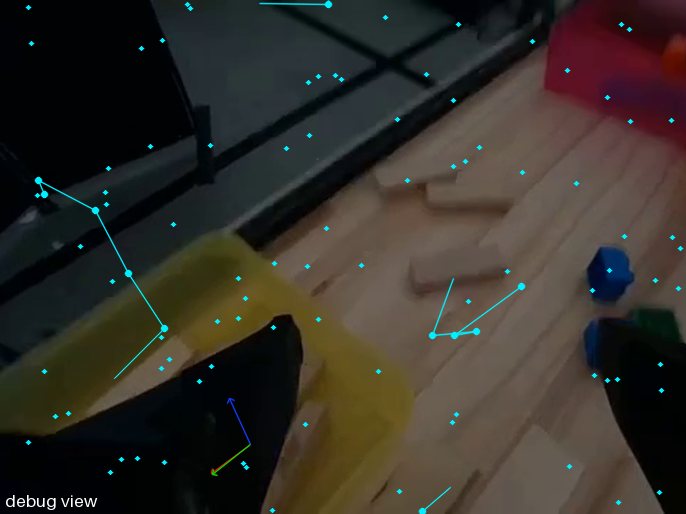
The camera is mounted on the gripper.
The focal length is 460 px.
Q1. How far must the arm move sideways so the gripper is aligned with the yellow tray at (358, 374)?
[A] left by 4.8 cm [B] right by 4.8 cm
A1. A

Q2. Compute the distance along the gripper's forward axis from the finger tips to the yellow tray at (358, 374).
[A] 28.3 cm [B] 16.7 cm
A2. B

